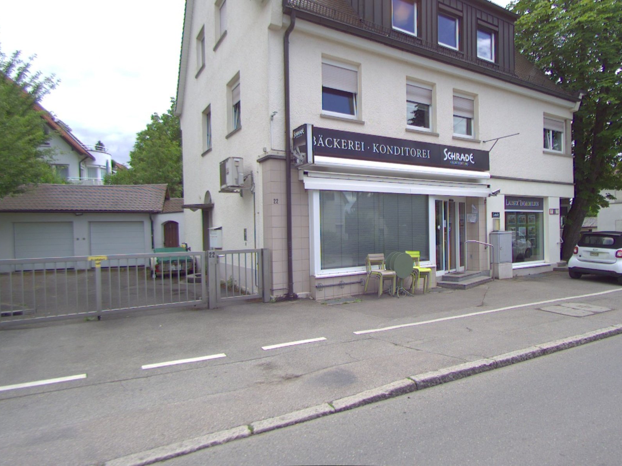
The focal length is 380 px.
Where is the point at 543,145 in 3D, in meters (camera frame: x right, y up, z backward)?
(8.99, 3.25, -14.32)

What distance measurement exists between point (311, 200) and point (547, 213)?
34.4 feet

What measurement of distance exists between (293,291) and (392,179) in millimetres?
3875

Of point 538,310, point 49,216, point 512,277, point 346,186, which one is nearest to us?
point 538,310

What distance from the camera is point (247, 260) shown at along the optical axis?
9.72m

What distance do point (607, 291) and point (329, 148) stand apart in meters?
7.96

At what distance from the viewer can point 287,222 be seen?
869 cm

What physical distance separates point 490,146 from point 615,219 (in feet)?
113

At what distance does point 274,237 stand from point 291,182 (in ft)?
4.17

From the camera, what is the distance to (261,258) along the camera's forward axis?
8.49m

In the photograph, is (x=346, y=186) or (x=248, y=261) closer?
(x=248, y=261)

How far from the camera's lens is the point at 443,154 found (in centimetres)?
1093

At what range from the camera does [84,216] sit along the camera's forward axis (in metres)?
17.3

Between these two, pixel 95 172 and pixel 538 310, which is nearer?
pixel 538 310

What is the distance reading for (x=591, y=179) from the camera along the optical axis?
17.5 meters

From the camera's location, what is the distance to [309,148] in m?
8.10

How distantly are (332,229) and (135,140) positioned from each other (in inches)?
1586

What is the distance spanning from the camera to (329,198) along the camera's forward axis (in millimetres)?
9125

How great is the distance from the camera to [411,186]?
10.3m

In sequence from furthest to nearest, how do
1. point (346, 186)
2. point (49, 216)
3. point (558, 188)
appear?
point (49, 216)
point (558, 188)
point (346, 186)

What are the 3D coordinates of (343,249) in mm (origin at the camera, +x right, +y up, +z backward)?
(804, -385, -9460)

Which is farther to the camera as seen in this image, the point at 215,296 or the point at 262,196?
the point at 262,196

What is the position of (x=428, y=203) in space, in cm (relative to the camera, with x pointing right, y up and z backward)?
(333, 80, -1069)
